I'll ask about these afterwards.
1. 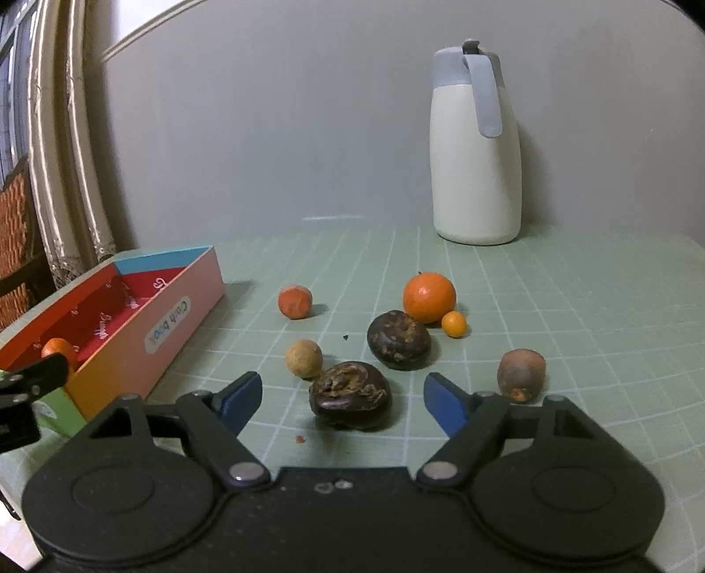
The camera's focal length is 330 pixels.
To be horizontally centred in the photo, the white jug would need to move left.
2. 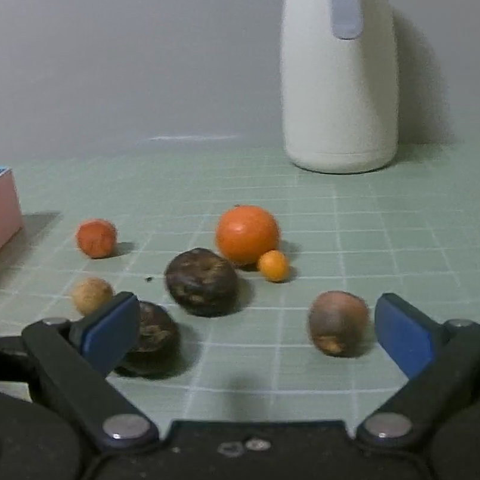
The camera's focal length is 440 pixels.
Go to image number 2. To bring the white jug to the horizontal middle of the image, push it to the left.
